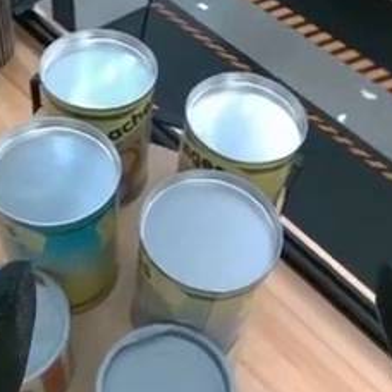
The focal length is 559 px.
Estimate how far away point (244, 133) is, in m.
0.30
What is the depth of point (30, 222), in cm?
25.7
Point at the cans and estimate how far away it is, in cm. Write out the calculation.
Pixel: (210, 243)
Edges: (183, 322), (228, 174)
Size in the image = √((228 − 183)² + (322 − 174)²) = 155 px
True size ≈ 7.7 cm
Distance = focal length × true size / size in the image = 559 × 7.7 / 155 = 27.8 cm
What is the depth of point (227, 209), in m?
0.28
